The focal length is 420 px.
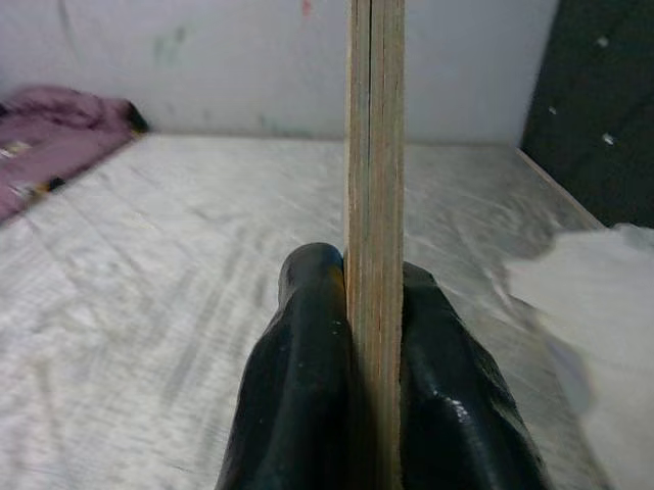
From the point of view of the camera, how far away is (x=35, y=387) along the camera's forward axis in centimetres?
52.3

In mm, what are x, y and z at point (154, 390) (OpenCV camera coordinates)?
(-221, 184, 520)

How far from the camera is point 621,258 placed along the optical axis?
0.546 m

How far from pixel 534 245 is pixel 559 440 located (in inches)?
17.89

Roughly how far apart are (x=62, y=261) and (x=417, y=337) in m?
0.858

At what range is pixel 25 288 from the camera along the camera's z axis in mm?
691

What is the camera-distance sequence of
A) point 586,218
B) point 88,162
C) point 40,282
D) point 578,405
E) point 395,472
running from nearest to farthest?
point 395,472 < point 578,405 < point 40,282 < point 586,218 < point 88,162

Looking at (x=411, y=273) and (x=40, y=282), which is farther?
(x=40, y=282)

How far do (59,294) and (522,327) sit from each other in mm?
752

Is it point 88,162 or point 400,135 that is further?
point 88,162

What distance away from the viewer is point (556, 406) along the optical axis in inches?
20.33

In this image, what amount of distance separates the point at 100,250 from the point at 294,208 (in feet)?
1.327

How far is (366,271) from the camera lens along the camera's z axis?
0.069 metres

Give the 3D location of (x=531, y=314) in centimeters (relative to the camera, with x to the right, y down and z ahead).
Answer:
(29.7, 10.1, 59.7)

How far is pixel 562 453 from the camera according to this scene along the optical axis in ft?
1.524

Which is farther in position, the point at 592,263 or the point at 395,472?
the point at 592,263

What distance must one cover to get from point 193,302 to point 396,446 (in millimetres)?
645

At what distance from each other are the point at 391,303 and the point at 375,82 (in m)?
0.040

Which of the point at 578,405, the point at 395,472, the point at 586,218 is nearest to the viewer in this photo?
the point at 395,472

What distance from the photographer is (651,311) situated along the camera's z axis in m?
0.461

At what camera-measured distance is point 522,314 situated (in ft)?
2.164

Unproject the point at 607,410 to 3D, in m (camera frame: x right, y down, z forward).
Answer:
(0.291, 0.172, 0.425)

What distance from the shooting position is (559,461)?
457 mm
